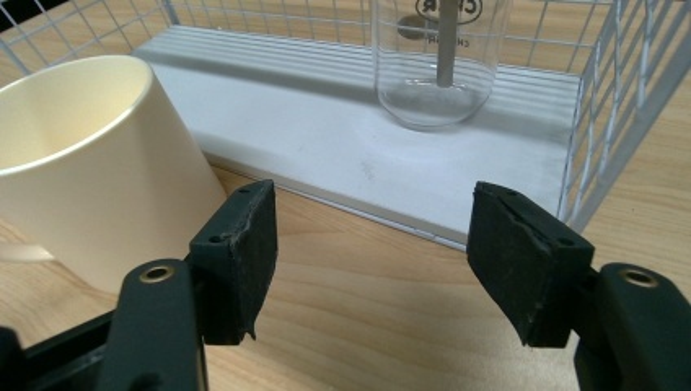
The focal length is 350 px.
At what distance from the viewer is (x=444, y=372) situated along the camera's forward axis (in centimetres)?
14.4

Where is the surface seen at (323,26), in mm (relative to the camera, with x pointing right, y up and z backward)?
(-21, 174, -362)

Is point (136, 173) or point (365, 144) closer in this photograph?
point (136, 173)

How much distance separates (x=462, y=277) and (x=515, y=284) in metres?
0.09

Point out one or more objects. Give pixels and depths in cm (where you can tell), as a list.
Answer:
- glass [437, 65]
- mug [90, 163]: 12.6 cm

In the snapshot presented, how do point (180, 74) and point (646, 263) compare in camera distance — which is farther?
point (180, 74)

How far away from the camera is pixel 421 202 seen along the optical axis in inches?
7.09

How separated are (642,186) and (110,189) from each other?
0.846 ft

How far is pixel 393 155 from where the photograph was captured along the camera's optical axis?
0.20 m

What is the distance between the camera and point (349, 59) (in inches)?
10.98

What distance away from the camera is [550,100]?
0.22 meters

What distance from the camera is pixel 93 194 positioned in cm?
13.3

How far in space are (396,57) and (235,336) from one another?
16.8 centimetres

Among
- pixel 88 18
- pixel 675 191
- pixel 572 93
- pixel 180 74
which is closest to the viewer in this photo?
pixel 675 191

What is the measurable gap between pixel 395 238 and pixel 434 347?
0.06 m

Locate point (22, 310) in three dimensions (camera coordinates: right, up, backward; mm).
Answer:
(-173, -61, -189)

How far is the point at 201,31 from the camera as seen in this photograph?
35.5cm

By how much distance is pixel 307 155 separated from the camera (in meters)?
0.21
